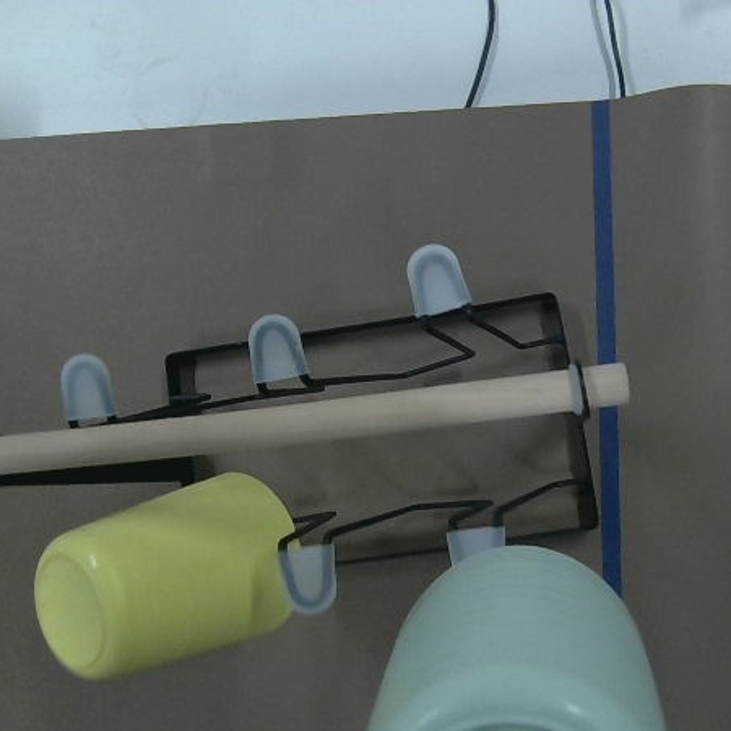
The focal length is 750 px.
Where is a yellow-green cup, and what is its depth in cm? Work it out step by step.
Position in the image: (173, 577)
Edges: (143, 504), (193, 654)
Apparent size = √((193 − 143)² + (654 − 504)²) = 158 px
Real size ≈ 6.4 cm
Depth = focal length × real size ÷ apparent size = 750 × 6.4 ÷ 158 = 30.4 cm
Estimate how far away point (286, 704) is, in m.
0.436
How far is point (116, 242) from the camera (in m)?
0.465
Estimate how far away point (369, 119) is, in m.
0.449
